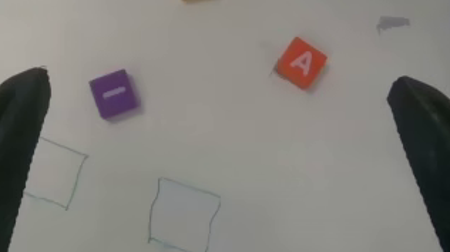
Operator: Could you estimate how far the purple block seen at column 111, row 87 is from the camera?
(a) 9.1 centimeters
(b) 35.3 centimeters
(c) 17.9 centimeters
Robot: b
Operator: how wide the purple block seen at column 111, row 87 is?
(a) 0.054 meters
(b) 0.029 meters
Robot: b
